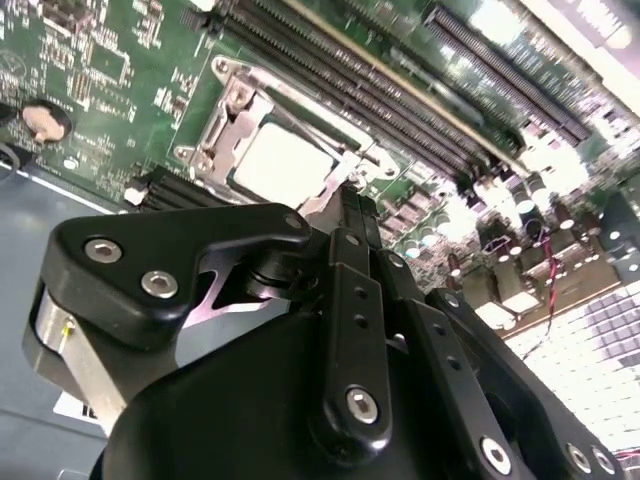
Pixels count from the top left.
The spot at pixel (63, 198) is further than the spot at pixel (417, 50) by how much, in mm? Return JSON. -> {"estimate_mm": 69}
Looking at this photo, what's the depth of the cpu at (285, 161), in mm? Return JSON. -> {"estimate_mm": 197}
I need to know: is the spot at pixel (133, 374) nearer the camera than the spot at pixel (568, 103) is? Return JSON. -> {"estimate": true}
